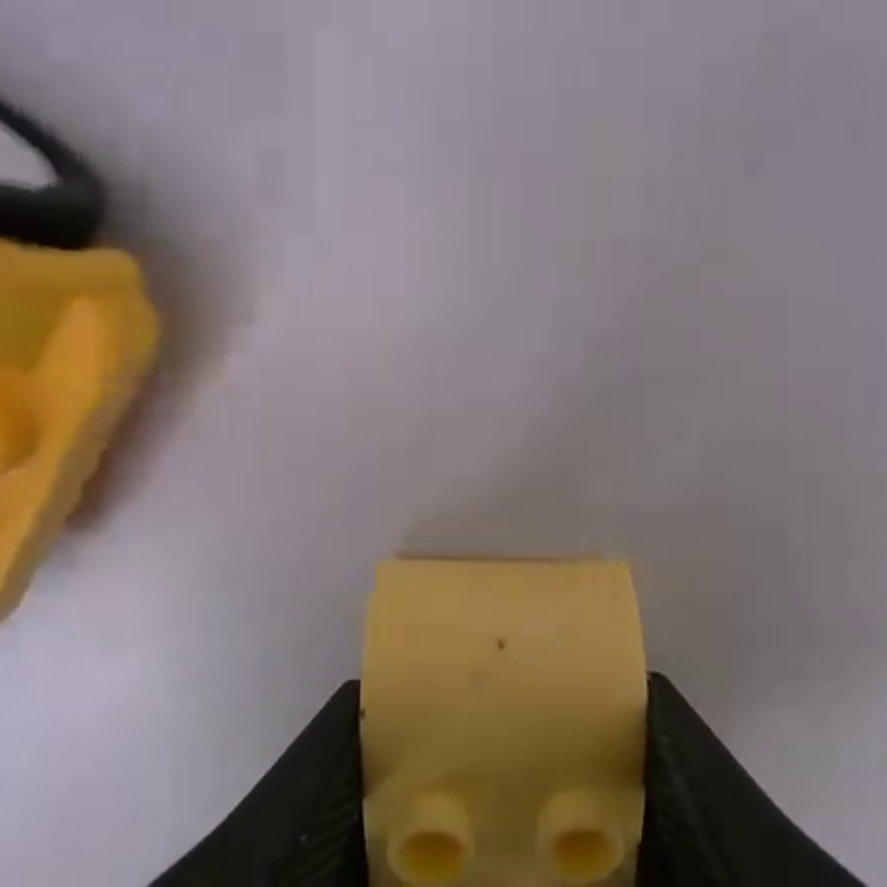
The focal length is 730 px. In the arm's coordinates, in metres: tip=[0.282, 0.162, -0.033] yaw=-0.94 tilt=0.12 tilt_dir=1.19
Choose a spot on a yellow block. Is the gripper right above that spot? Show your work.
Yellow block: at (503, 668)
Where the gripper would land: (500, 717)
Gap right in the image ≈ 0.002 m
Gap up in the image ≈ 0.016 m
Image right, in the arm's axes = (cos(yaw), sin(yaw)) = (cos(-0.94), sin(-0.94)) = (0.590, -0.808)
Image up, in the arm's axes = (-sin(yaw), cos(yaw)) = (0.808, 0.590)
Move = gap right × image right + gap up × image up = 0.002 × (0.590, -0.808) + 0.016 × (0.808, 0.590) = (0.014, 0.008) m
Target = tip + move = (0.282, 0.162) + (0.014, 0.008) = (0.296, 0.170) m
Length of the move = √(0.014² + 0.008²) = 0.016 m
Lined up (within 0.02 m)? 0.016 < 0.02, so yes
